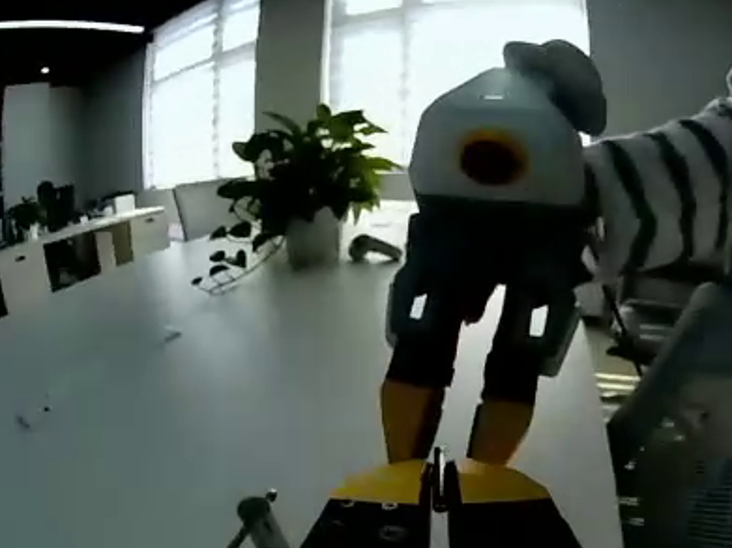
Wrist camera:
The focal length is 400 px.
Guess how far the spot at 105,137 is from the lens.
The camera is 3983 mm from the spot at 105,137.

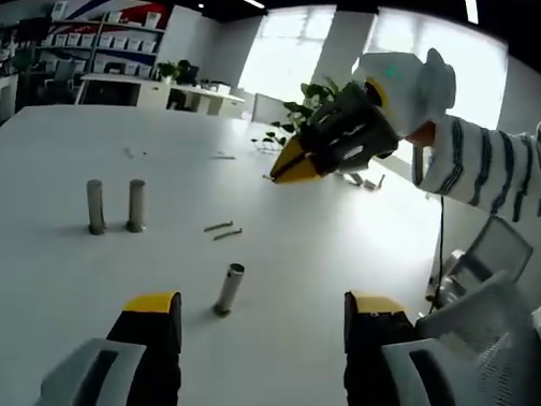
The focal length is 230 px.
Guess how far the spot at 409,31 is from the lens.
The camera is 1683 mm from the spot at 409,31.

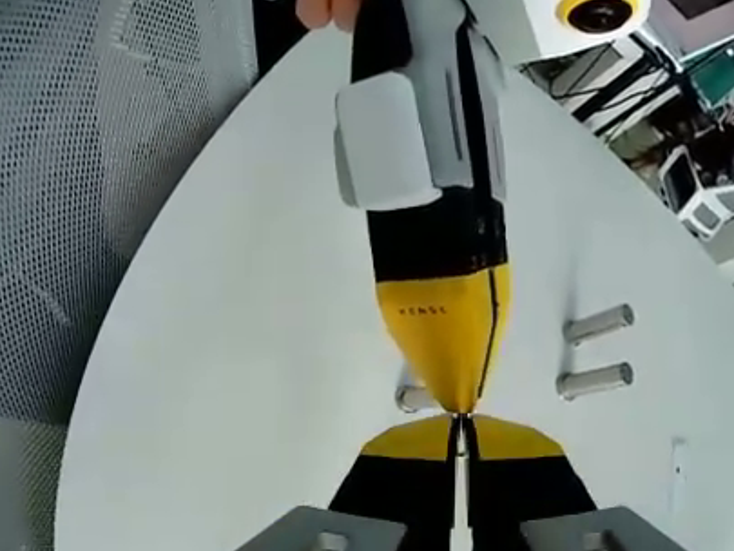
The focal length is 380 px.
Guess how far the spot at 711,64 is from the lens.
The camera is 944 mm from the spot at 711,64.

